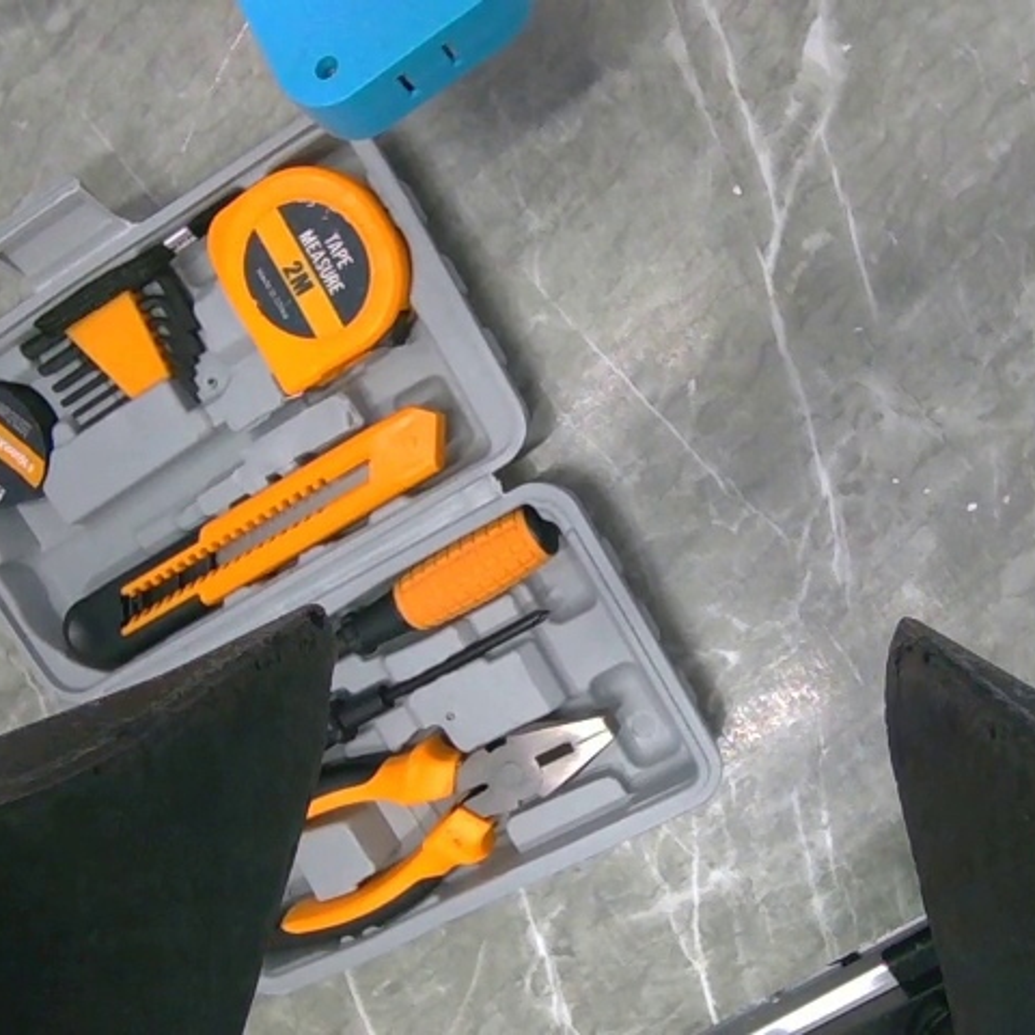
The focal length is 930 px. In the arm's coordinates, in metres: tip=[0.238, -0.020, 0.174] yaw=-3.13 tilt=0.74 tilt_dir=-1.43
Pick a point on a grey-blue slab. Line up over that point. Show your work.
Grey-blue slab: at (995, 356)
Going straight down, the gripper lands at: (688, 500)
Offset right in the image ≈ 0.097 m
Offset up in the image ≈ 0.048 m
Image right, in the arm's axes = (cos(yaw), sin(yaw)) = (cos(-3.13), sin(-3.13)) = (-1.000, -0.012)
Image up, in the arm's axes = (-sin(yaw), cos(yaw)) = (0.012, -1.000)
Move = offset right × image right + offset up × image up = 0.097 × (-1.000, -0.012) + 0.048 × (0.012, -1.000) = (-0.096, -0.049) m
Target = tip + move = (0.238, -0.020) + (-0.096, -0.049) = (0.142, -0.069) m
Length of the move = √((-0.096)² + (-0.049)²) = 0.108 m
Already lined up (within 0.02 m)? 0.108 ≥ 0.02, so no
